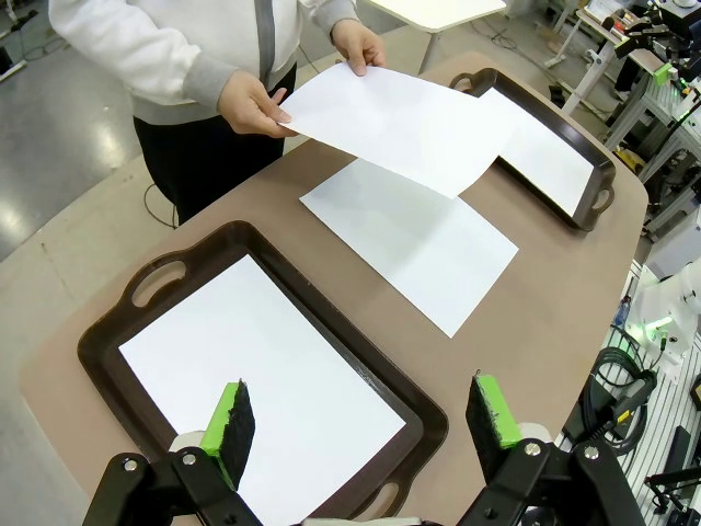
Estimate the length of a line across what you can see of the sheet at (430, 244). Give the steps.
Actual size ≈ 29.2 cm
Opposite edges: (345, 168), (485, 294)
Apparent size = √((485 − 345)² + (294 − 168)²) = 188 px
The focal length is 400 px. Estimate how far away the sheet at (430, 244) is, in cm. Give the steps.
Depth = focal length × actual size ÷ apparent size = 400 × 29.2 ÷ 188 = 62.1 cm
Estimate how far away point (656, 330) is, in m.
0.70
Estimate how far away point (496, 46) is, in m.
2.44
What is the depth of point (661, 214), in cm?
170.1
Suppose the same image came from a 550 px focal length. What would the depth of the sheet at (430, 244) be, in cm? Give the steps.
Depth = focal length × actual size ÷ apparent size = 550 × 29.2 ÷ 188 = 85.4 cm
